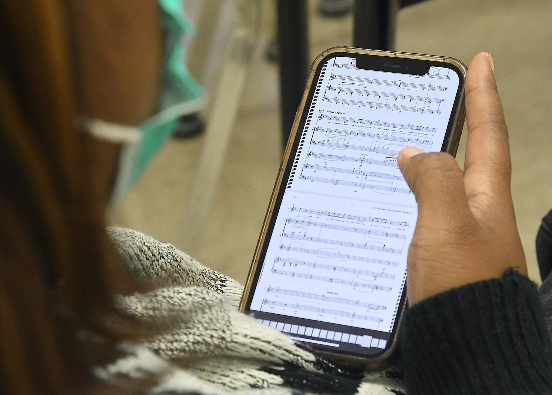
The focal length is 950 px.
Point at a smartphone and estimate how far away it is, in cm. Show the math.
Position in the image: (350, 199)
Edges: (311, 345), (395, 53)
Apparent size = √((395 - 311)² + (345 - 53)²) = 304 px
True size ≈ 13.3 cm
Distance = focal length × true size / apparent size = 950 × 13.3 / 304 = 41.6 cm
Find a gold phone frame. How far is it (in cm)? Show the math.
Position in the image: (288, 152)
Edges: (321, 351), (387, 50)
Apparent size = √((387 - 321)² + (351 - 50)²) = 308 px
True size ≈ 13.5 cm
Distance = focal length × true size / apparent size = 950 × 13.5 / 308 = 41.6 cm
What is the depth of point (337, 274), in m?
0.406
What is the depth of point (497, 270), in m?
0.355
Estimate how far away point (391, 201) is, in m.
0.413
